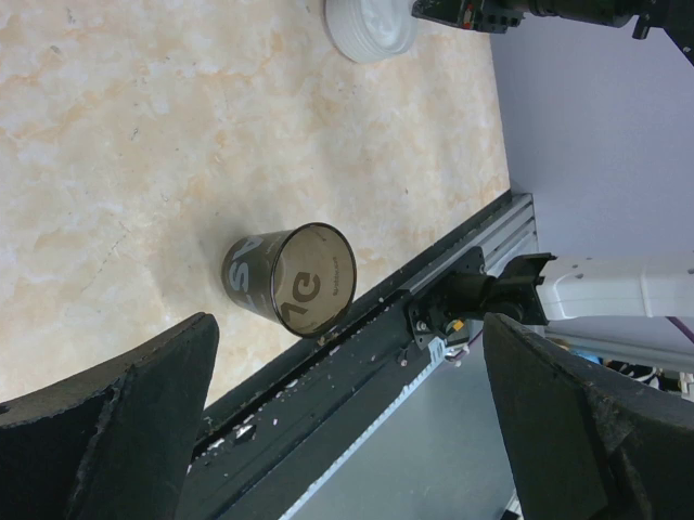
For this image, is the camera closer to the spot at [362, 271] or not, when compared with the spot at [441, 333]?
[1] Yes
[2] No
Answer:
[1] Yes
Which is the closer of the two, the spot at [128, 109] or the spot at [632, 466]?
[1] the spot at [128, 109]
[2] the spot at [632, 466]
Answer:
[2] the spot at [632, 466]
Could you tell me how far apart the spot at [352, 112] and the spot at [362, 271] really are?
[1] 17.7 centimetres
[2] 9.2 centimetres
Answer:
[1] 17.7 centimetres
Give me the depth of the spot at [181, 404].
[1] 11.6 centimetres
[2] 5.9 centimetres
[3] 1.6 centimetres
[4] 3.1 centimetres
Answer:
[1] 11.6 centimetres
